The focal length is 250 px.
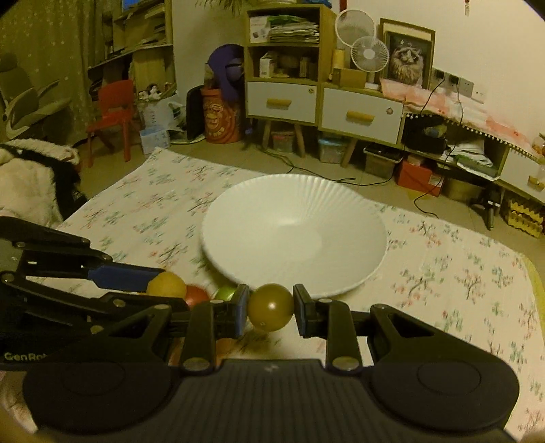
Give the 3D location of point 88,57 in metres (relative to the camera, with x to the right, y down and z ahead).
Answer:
(-1.649, -1.583, 1.411)

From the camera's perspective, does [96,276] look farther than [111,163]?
No

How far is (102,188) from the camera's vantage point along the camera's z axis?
43.64 inches

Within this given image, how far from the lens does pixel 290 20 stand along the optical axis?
83.3cm

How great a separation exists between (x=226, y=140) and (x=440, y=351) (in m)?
1.533

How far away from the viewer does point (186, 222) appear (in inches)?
13.62

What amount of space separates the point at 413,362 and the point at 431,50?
141.0 cm

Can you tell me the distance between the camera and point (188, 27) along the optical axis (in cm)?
126.1

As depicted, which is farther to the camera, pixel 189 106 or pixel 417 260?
pixel 189 106

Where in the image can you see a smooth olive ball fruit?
(270, 307)

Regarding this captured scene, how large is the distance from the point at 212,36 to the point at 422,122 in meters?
1.364

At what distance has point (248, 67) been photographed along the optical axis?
107.8 cm

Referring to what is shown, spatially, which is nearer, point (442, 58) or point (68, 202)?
point (68, 202)

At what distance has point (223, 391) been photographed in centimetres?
4.4

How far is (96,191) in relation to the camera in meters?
1.089

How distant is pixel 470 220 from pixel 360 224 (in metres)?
0.998

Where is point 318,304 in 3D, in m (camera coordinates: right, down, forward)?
(0.022, 0.033, 0.110)

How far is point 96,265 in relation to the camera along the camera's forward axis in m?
0.135
